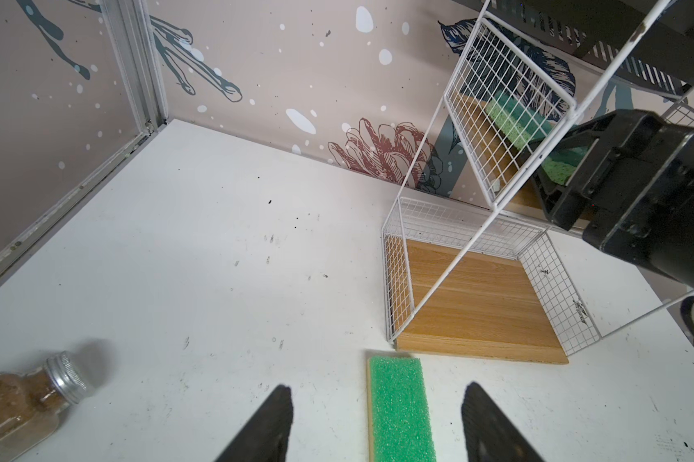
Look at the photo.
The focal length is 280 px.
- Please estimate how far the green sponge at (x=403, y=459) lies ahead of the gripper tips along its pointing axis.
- 0.095m
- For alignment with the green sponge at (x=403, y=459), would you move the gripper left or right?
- Right
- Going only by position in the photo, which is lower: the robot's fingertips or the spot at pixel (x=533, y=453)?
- The spot at pixel (x=533, y=453)
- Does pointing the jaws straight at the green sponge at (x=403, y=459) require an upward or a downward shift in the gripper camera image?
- Down
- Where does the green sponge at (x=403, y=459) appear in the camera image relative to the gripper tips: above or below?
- Below
